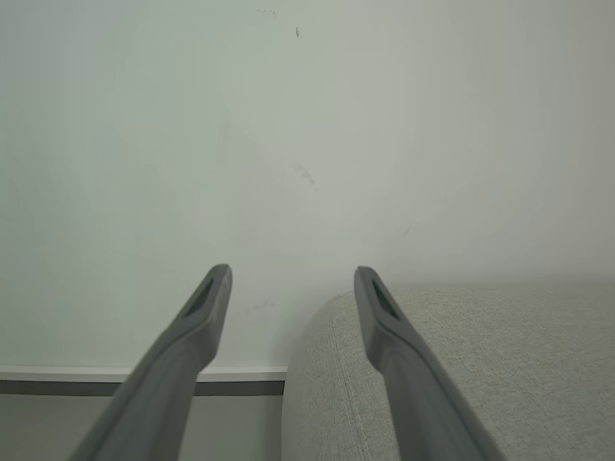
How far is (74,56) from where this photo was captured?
343 mm

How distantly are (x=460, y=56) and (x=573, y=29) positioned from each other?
5.53 inches

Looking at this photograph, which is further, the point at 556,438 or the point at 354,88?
the point at 354,88

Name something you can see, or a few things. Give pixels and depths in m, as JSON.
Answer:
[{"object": "seat", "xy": [530, 358], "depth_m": 0.241}, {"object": "pale wall", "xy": [209, 159], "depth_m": 0.402}]

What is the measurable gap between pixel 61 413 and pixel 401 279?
0.619 m

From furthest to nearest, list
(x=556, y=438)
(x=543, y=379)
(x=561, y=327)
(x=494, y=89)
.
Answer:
(x=494, y=89) > (x=561, y=327) > (x=543, y=379) > (x=556, y=438)

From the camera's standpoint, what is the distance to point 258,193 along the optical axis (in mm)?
425

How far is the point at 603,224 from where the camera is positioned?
19.45 inches

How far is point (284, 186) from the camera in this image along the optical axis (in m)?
0.426

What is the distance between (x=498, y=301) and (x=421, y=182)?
0.623 ft

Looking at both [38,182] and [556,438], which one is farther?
[38,182]

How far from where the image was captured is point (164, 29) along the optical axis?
1.131 ft

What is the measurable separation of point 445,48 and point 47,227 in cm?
56.1

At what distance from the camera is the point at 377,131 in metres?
0.411

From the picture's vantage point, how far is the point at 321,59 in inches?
14.70

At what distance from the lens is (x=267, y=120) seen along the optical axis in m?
0.392

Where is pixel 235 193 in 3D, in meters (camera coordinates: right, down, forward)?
(-0.098, -0.049, 0.422)

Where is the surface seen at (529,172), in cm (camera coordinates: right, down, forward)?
(31.4, -8.2, 45.1)
